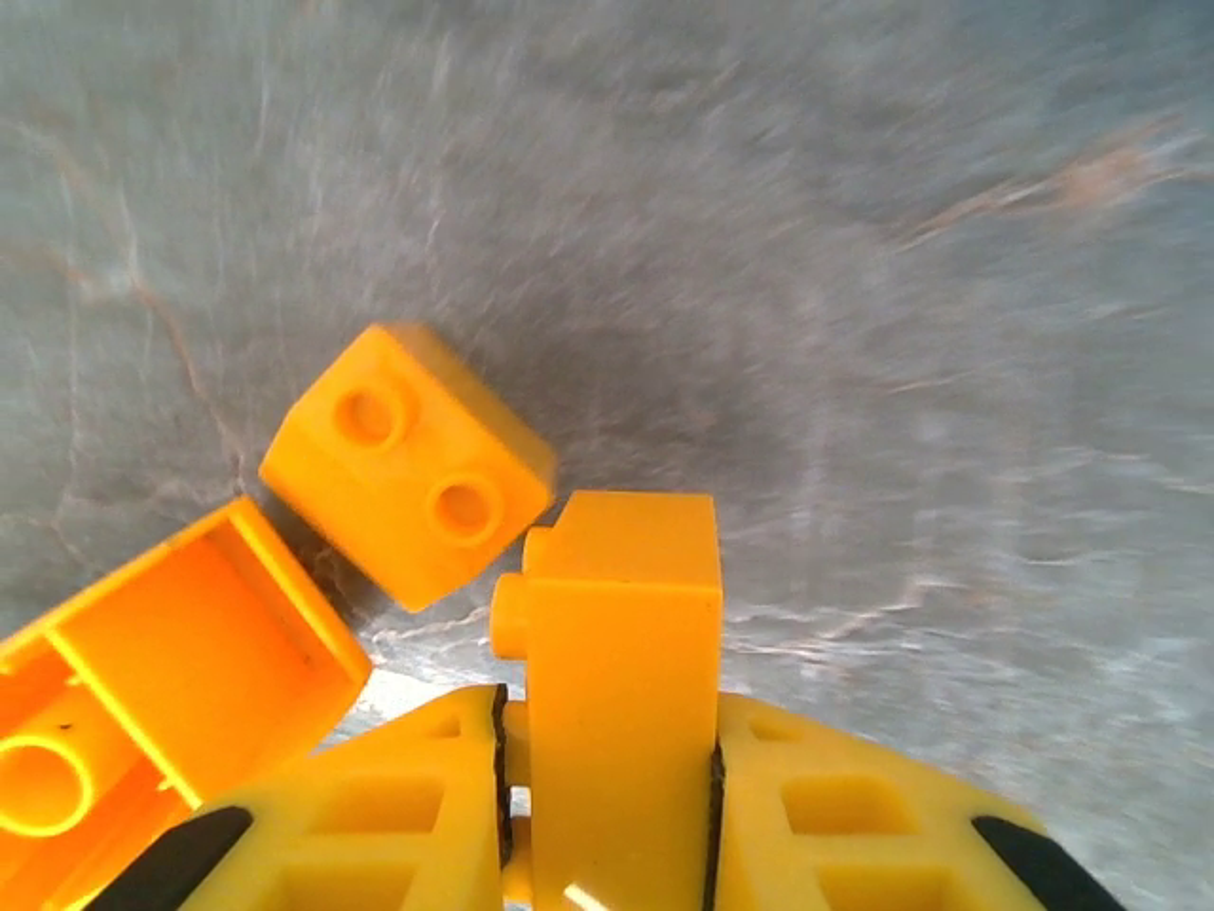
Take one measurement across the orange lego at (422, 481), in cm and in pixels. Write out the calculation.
Physical size ≈ 3.1 cm
Opposite edges: (319, 379), (498, 555)
Size in the image = √((498 − 319)² + (555 − 379)²) = 251 px
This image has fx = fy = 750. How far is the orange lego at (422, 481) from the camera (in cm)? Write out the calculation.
Depth = focal length × physical size / size in the image = 750 × 3.1 / 251 = 9.3 cm
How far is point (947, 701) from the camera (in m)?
0.135
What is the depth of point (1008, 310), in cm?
12.1
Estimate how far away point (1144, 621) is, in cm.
13.3
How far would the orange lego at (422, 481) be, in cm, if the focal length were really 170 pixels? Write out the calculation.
Depth = focal length × physical size / size in the image = 170 × 3.1 / 251 = 2.1 cm
